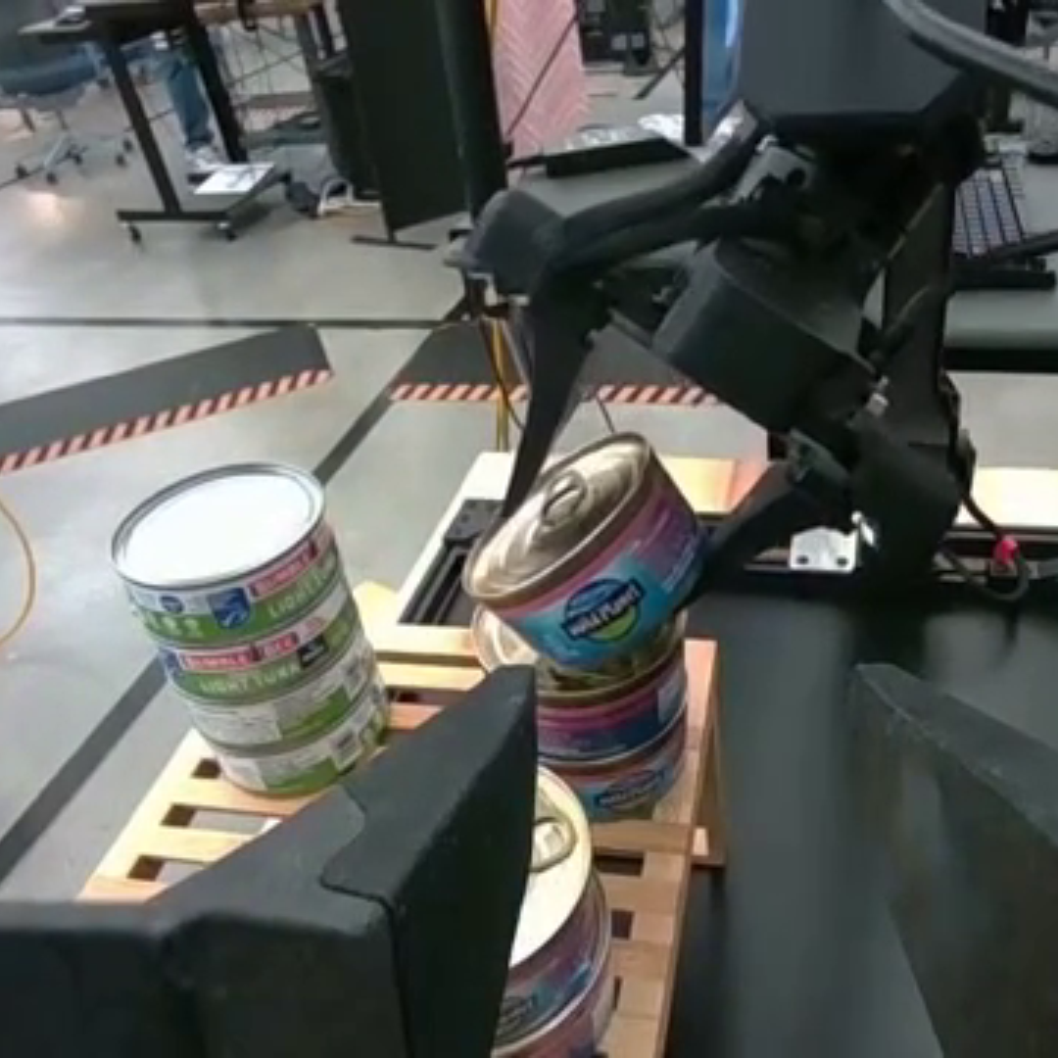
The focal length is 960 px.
the can seen at 586,562 physical width (inches)	3
the canned seafood seen at 227,559 width (inches)	3
viewer distance to the can seen at 586,562 (inches)	13
the canned seafood seen at 227,559 depth value (inches)	14
